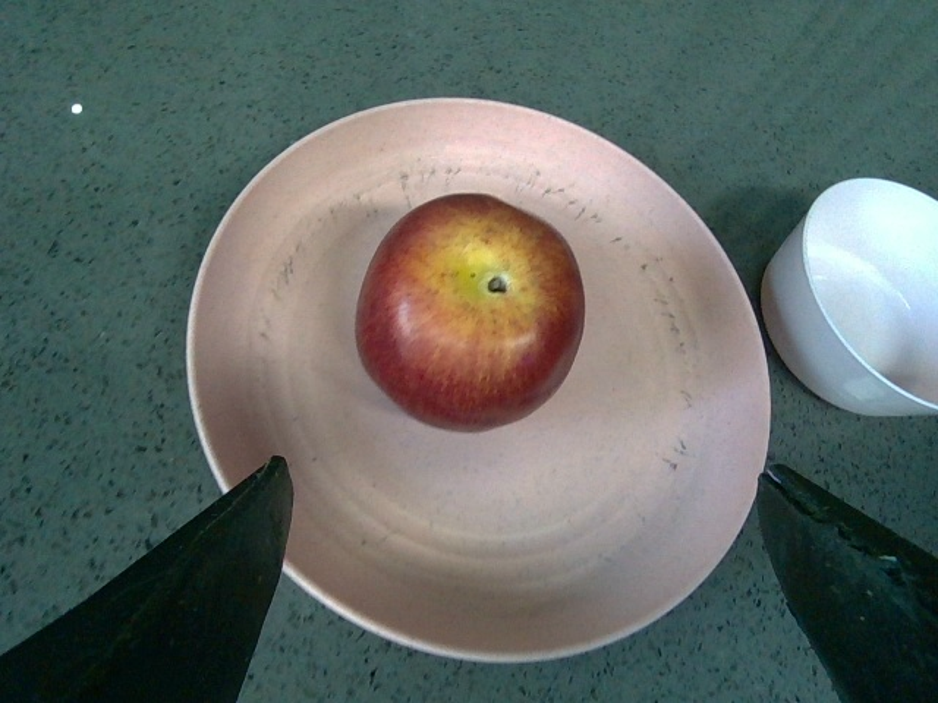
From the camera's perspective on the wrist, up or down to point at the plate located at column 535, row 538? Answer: Down
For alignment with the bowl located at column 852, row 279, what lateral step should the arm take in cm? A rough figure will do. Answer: Right 20 cm
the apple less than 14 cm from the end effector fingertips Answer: Yep
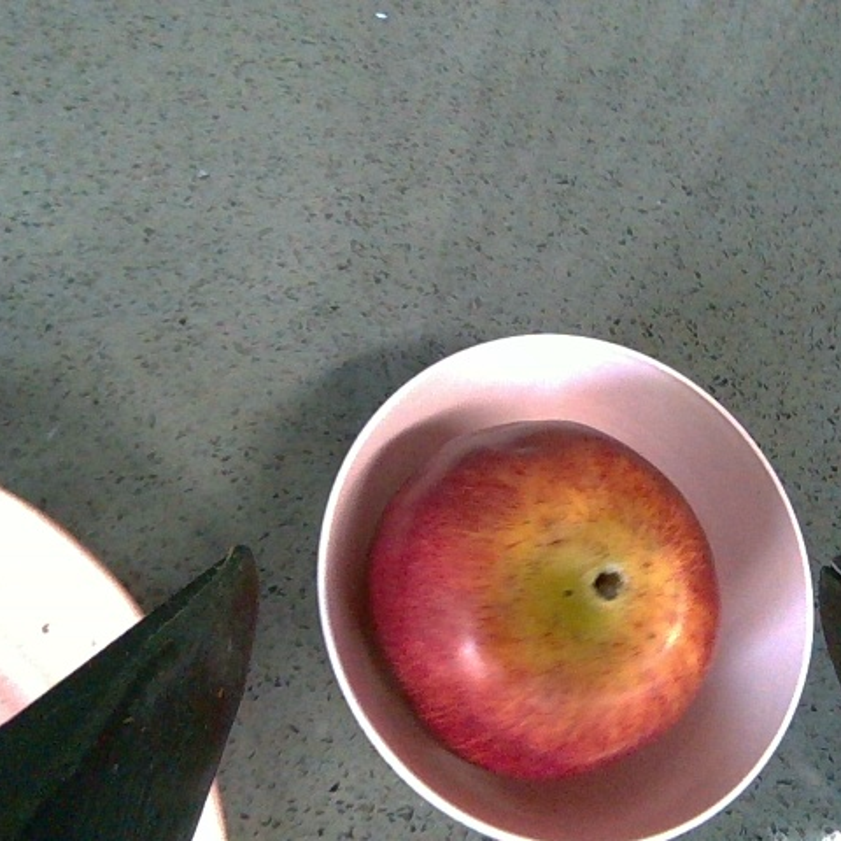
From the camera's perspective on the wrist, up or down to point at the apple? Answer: Down
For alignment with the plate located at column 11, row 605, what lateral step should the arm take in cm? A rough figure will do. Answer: Left 12 cm
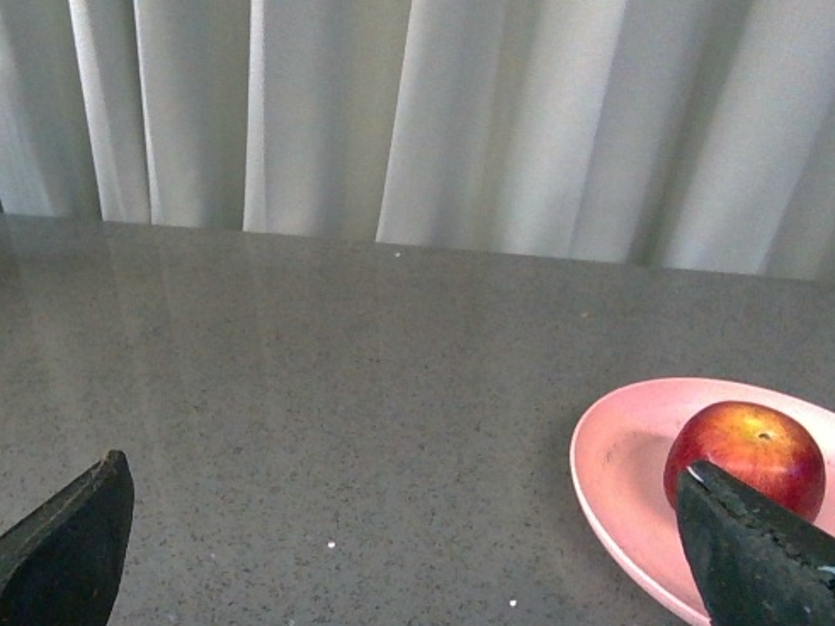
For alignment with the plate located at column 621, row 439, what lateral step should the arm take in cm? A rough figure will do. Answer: Right 19 cm
